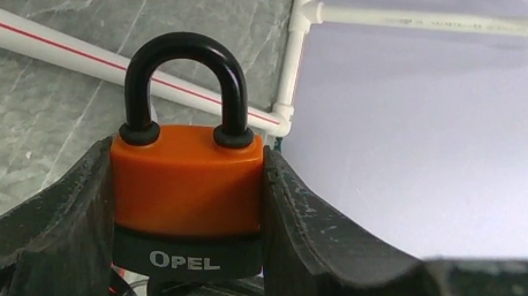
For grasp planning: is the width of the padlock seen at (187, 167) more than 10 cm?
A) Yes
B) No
B) No

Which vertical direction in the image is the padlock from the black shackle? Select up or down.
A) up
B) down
B) down

